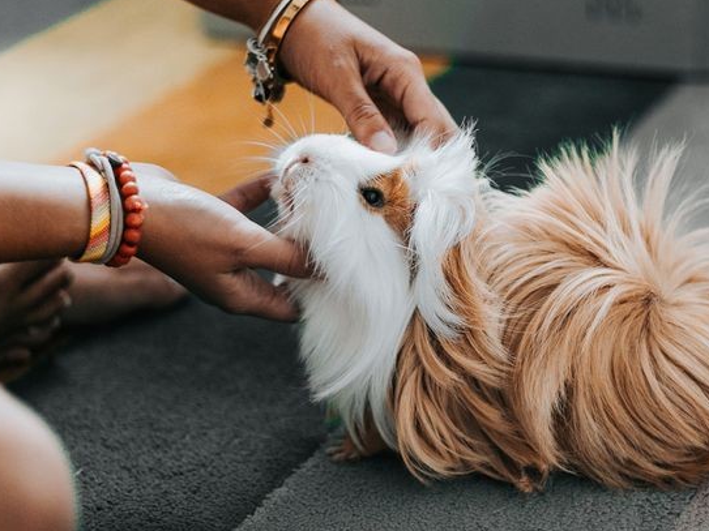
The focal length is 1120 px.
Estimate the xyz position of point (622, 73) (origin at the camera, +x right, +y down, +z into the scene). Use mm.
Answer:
(428, -307, 1759)

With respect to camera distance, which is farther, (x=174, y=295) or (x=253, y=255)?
(x=174, y=295)

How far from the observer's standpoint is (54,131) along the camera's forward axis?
177 cm

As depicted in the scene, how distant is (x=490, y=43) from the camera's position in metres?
1.83

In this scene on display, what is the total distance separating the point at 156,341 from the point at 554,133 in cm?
64

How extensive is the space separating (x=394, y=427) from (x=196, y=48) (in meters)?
1.22

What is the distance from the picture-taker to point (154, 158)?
1659mm

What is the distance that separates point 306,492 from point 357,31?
41 cm

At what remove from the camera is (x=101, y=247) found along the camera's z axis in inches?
33.3

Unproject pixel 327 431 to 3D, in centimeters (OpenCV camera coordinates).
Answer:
(-3, 16, 107)

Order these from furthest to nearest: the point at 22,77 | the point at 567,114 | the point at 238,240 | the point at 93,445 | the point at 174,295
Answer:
the point at 22,77, the point at 567,114, the point at 174,295, the point at 93,445, the point at 238,240

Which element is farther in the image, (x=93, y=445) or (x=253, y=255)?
(x=93, y=445)

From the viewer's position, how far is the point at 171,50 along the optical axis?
6.56 ft

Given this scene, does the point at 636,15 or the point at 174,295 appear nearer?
the point at 174,295

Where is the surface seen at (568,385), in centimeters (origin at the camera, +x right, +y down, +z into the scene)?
(17, 10, 89)

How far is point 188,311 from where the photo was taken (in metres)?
1.29

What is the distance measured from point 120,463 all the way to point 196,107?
2.85ft

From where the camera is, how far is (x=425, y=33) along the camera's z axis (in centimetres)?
187

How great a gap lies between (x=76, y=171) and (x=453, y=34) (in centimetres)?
112

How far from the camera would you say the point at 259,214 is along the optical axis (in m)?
1.21

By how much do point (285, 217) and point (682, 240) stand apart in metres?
0.35

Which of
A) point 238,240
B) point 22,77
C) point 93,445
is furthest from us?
point 22,77

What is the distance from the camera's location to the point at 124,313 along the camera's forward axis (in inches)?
49.6
